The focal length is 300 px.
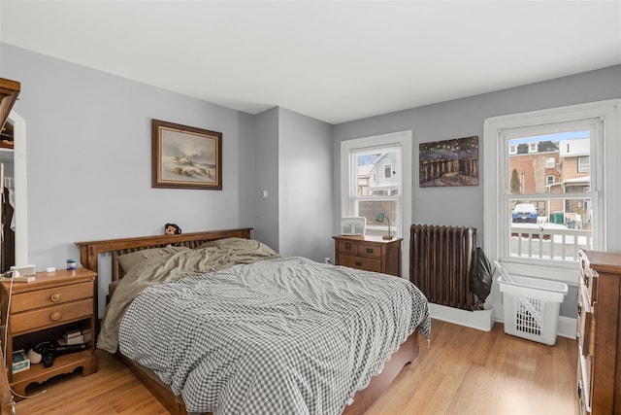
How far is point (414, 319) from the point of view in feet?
7.57

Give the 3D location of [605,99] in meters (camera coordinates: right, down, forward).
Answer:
(2.59, -0.94, 2.66)

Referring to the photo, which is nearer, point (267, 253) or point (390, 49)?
point (390, 49)

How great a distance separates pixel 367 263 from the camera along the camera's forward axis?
3.59 metres

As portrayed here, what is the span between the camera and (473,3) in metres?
1.83

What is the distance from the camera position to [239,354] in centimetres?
136

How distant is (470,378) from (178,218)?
9.96 ft

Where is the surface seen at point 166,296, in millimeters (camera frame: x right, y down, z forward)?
(-961, 595, 2023)

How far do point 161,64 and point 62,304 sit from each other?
2.03 metres

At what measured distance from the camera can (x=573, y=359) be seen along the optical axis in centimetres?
248

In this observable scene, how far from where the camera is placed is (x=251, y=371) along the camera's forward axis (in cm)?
128

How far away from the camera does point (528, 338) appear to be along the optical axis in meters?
2.80

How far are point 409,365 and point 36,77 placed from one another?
3.72 meters

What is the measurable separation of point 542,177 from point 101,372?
428cm

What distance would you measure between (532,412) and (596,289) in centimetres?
104

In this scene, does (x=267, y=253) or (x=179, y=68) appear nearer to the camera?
(x=179, y=68)

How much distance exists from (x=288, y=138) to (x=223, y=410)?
3.13 m

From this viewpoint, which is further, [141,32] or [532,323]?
[532,323]

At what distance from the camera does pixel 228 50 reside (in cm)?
238

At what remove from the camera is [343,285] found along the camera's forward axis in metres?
2.27

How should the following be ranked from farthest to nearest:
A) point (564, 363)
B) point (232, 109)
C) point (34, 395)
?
point (232, 109) > point (564, 363) > point (34, 395)

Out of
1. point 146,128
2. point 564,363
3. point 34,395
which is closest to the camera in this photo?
point 34,395

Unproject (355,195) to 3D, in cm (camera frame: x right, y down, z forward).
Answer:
(67, -17, 451)
